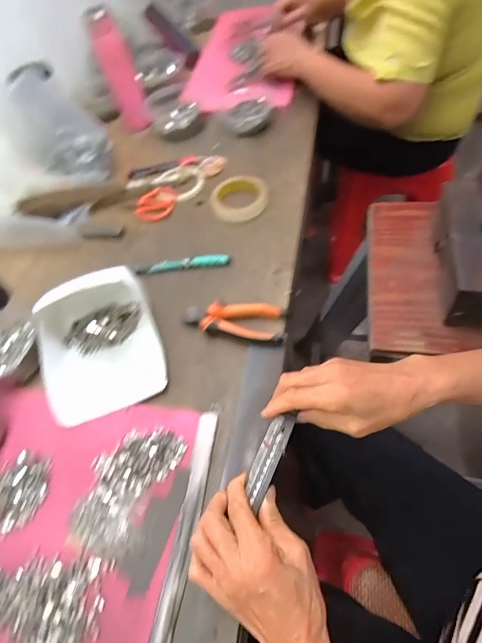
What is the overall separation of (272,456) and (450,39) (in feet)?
2.676

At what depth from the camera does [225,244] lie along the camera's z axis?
1.945 ft

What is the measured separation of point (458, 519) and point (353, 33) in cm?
92.9

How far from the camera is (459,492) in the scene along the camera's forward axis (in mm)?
531

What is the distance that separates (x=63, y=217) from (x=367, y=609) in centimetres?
79.6

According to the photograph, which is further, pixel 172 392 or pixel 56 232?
pixel 56 232

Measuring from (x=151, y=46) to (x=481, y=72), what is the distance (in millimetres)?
763

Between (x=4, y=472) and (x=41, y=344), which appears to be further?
(x=41, y=344)

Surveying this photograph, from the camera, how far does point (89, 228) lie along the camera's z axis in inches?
26.34

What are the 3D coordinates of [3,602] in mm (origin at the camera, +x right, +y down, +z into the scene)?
(-239, 282, 370)

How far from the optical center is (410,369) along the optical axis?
0.337m

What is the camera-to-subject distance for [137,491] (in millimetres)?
409

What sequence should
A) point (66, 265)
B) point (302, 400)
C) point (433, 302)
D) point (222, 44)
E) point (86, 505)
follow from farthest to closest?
point (222, 44) → point (66, 265) → point (433, 302) → point (86, 505) → point (302, 400)

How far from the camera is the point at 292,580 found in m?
0.282

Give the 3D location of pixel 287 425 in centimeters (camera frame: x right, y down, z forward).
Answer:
(4.5, 10.2, 35.9)

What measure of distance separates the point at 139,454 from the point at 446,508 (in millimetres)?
440

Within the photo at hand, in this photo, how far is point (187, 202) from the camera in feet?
2.237

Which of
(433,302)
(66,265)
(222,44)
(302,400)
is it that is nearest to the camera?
(302,400)

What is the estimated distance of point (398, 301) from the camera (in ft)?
1.778

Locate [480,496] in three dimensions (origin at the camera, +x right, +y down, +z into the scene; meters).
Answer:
(0.339, 0.247, 0.521)

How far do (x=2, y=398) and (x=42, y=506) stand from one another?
16.5 cm

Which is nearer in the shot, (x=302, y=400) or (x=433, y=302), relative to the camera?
(x=302, y=400)

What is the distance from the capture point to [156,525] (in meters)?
0.392
